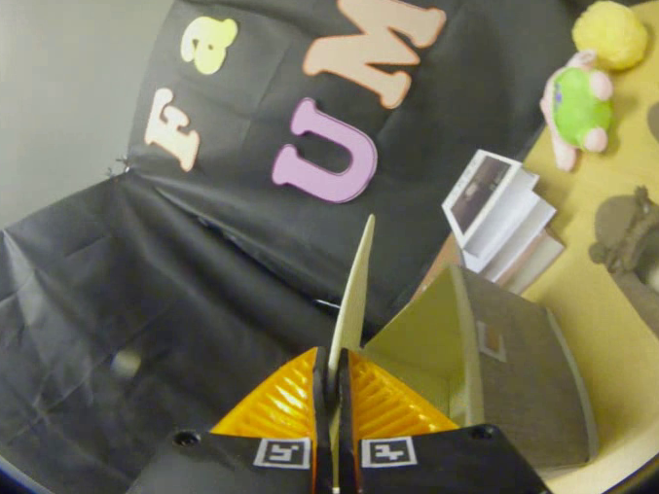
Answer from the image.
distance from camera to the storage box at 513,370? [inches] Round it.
8in from the camera.

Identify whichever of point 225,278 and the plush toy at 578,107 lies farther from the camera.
The farther one is point 225,278.

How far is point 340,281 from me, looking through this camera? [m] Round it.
It's 1.14m away.

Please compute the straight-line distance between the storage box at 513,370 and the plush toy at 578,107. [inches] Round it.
It's about 17in.

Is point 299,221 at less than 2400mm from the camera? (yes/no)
yes

